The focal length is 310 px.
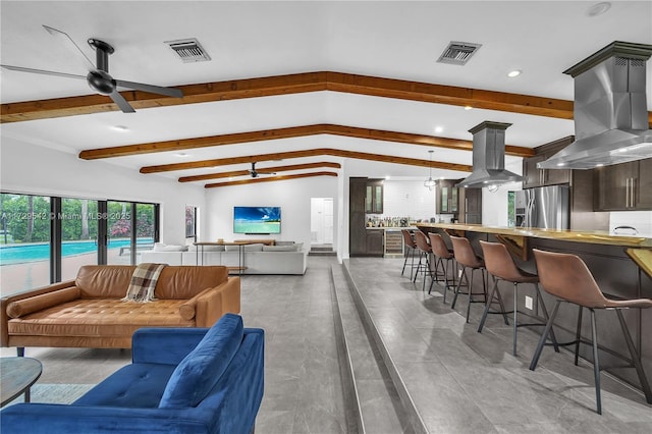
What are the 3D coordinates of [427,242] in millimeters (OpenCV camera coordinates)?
(1571, 402, 4836)

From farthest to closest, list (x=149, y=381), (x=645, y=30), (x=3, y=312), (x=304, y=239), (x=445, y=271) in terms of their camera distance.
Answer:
1. (x=304, y=239)
2. (x=445, y=271)
3. (x=3, y=312)
4. (x=645, y=30)
5. (x=149, y=381)

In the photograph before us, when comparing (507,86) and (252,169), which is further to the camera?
(252,169)

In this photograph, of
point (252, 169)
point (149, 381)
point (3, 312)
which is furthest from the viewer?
point (252, 169)

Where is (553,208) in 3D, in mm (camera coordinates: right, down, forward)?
(4066, -155, 5574)

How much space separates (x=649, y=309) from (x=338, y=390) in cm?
219

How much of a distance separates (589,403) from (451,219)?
7708mm

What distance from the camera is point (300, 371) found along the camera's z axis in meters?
2.87

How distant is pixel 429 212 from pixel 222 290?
7564mm

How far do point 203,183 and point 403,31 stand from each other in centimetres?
939

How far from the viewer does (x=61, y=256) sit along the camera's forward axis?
510 centimetres

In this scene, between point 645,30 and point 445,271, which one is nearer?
point 645,30

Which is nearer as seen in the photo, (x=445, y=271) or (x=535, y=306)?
(x=535, y=306)

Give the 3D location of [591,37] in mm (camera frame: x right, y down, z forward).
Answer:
(2137, -1448, 2514)

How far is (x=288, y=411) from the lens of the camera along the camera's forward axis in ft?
7.50

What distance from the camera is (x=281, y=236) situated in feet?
36.5

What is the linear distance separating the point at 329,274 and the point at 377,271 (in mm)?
1553

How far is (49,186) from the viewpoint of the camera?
480cm

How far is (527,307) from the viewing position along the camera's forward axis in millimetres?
3156

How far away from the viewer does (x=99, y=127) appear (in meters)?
4.42

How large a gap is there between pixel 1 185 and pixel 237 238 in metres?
7.25

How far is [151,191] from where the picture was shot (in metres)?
7.81

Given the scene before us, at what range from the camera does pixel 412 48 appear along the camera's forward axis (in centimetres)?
282
